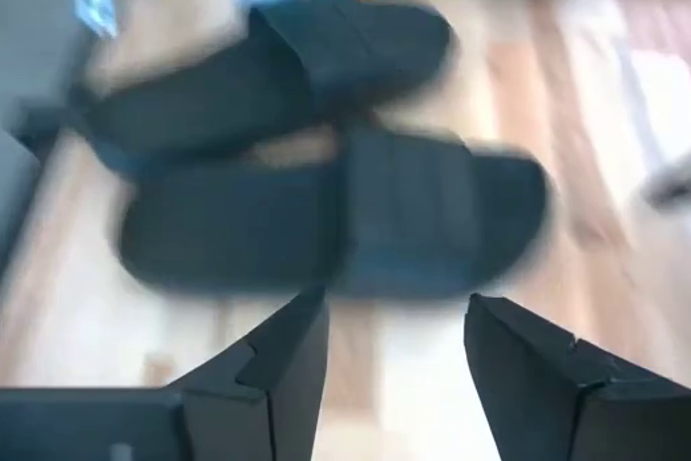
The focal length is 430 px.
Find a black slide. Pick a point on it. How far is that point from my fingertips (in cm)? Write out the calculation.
Where the fingertips would meet: at (398, 299), depth: about 10.9 cm
Black slide: at (401, 222), depth: about 22.9 cm
Ahead = object depth - fingertip depth = 22.9 - 10.9 = 12.0 cm
Right of the fingertips: about 1.4 cm
Down from the fingertips: about -2.0 cm
Straight-line distance = sqrt(ahead^2 + right^2 + down^2) = sqrt(12.0^2 + 1.4^2 + (-2.0)^2) = 12.2 cm
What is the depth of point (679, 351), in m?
0.267
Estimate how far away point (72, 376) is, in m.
0.250
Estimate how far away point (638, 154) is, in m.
0.331
